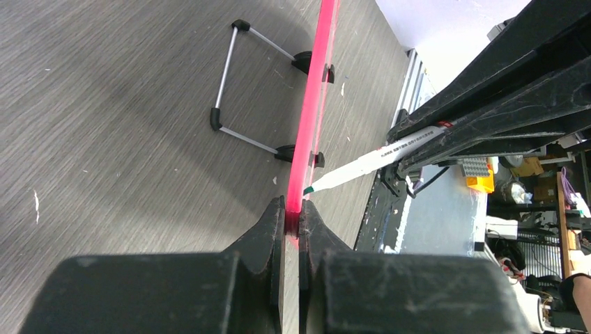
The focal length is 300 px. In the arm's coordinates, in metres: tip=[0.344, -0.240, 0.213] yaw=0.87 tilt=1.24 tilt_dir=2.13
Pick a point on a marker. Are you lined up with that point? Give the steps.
Marker: pixel (392, 152)
Spot straight below the gripper: (159, 223)
Error right in the picture ≈ 0.039 m
Error up in the picture ≈ 0.026 m
Picture right, in the arm's axes = (cos(yaw), sin(yaw)) = (cos(0.87), sin(0.87)) = (0.645, 0.764)
Picture up, in the arm's axes = (-sin(yaw), cos(yaw)) = (-0.764, 0.645)
Move = error right × picture right + error up × picture up = 0.039 × (0.645, 0.764) + 0.026 × (-0.764, 0.645) = (0.005, 0.047) m
Goal = tip + move = (0.344, -0.240) + (0.005, 0.047) = (0.349, -0.193) m
Length of the move = √(0.005² + 0.047²) = 0.047 m
Lined up (within 0.02 m)? 0.047 ≥ 0.02, so no
